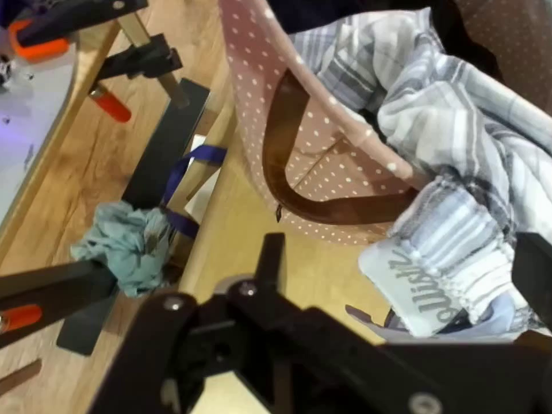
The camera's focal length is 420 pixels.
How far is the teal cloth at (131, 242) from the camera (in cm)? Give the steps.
Actual size ~ 15.8 cm
Endpoints: (112, 273), (154, 208)
Size in the image = sqrt((154 - 112)**2 + (273 - 208)**2) = 77 px
Depth = focal length * actual size / size in the image = 420 * 15.8 / 77 = 86.2 cm
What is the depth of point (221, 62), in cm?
102.1
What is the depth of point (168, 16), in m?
1.023
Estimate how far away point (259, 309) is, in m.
0.107
